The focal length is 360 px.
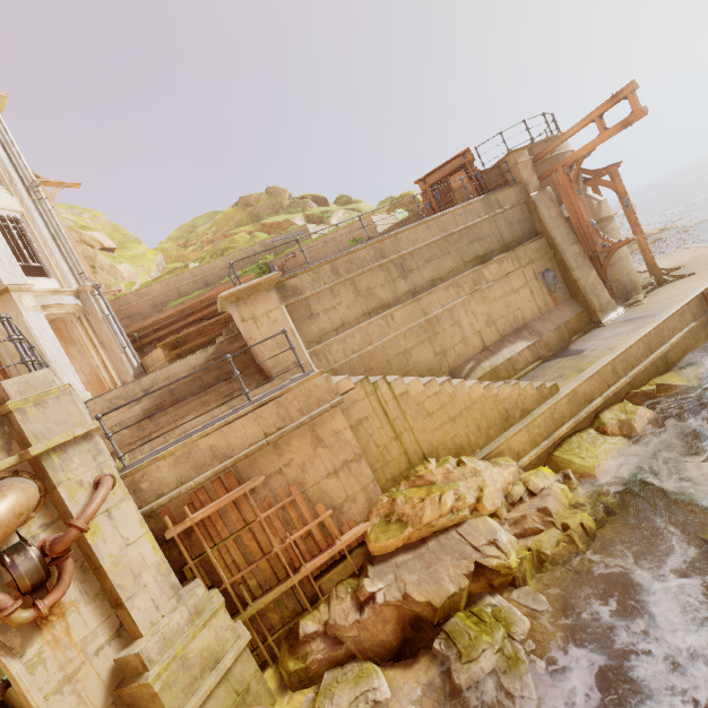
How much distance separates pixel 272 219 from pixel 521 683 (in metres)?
28.3

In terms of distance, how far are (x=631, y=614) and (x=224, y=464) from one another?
6671mm

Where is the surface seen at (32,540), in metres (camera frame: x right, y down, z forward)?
(-4.11, 2.38, 4.66)

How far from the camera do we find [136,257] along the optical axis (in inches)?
1009

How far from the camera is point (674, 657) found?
15.2 ft

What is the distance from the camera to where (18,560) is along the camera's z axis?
4.29 meters

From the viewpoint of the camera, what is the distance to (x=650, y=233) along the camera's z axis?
121ft

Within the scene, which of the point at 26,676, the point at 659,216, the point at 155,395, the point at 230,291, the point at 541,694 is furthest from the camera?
the point at 659,216

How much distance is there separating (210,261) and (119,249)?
11.9 meters

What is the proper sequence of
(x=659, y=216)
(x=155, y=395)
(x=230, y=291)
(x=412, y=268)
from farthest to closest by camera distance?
(x=659, y=216), (x=412, y=268), (x=155, y=395), (x=230, y=291)

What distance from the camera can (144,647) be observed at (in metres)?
4.78

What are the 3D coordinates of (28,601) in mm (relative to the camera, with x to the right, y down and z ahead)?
(-3982, 3030, 4457)

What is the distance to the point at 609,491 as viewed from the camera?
305 inches

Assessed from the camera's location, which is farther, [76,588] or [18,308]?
[18,308]

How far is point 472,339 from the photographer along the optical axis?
38.4ft

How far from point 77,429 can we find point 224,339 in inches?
252

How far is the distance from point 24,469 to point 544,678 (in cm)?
764

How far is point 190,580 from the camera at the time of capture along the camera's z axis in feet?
19.6

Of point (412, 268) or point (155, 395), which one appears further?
point (412, 268)

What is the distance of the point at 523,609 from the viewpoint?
5909 mm

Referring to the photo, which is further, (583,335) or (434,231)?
(583,335)

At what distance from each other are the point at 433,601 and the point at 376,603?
97cm

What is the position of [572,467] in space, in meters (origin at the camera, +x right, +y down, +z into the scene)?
(4.95, 2.57, 8.14)
